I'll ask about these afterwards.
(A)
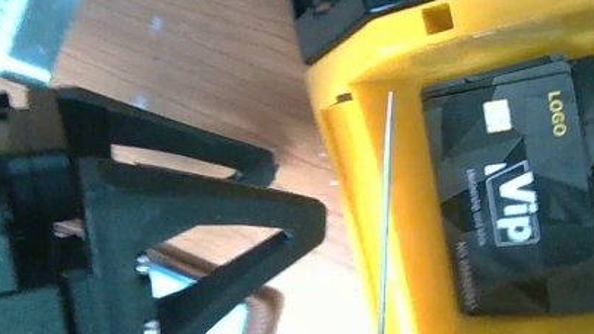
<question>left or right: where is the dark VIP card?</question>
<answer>right</answer>
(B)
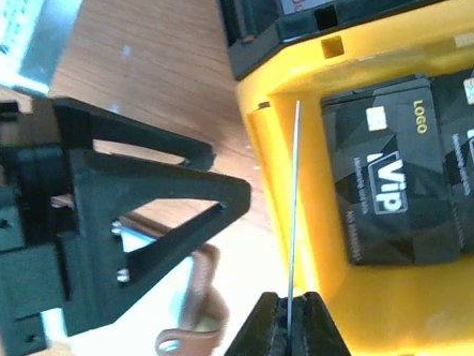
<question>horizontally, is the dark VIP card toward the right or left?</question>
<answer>right</answer>
